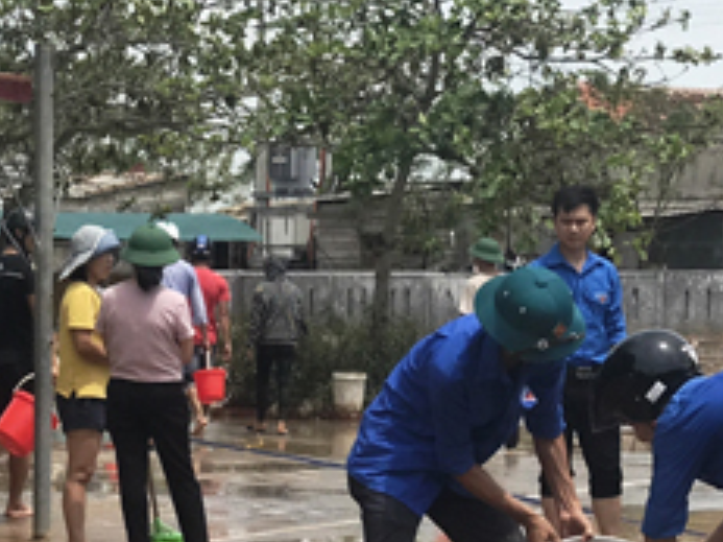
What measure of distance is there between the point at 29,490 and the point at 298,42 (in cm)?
1279

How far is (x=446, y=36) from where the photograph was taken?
25094 mm

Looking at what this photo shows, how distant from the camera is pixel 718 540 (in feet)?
21.7

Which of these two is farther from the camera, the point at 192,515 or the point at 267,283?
the point at 267,283

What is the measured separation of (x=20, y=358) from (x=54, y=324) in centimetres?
29

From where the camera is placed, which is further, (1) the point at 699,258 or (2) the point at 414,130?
(1) the point at 699,258

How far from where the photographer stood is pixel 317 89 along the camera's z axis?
84.6 feet

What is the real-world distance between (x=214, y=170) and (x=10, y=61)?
4182 millimetres

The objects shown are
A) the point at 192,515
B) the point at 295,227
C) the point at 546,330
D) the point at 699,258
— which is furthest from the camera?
the point at 295,227

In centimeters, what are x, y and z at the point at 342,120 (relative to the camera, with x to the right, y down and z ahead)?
(-22, -171, 2570)

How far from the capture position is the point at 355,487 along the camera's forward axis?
676cm

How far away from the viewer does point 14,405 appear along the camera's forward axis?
1222 cm

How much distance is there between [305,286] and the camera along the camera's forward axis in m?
30.0

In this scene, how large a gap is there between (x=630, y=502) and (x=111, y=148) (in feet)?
62.5

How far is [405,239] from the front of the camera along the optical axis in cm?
2697

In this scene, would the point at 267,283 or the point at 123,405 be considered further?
the point at 267,283

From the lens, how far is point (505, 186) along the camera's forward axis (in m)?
25.3

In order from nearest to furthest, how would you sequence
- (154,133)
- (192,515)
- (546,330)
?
(546,330) → (192,515) → (154,133)

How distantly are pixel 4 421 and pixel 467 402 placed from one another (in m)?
6.14

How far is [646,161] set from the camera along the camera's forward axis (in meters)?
26.1

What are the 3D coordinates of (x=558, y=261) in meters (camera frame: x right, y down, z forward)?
(0.87, -0.04, 10.05)

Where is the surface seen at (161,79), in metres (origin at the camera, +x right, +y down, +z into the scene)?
(-2.73, -2.61, 30.51)

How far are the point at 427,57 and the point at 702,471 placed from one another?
19.3m
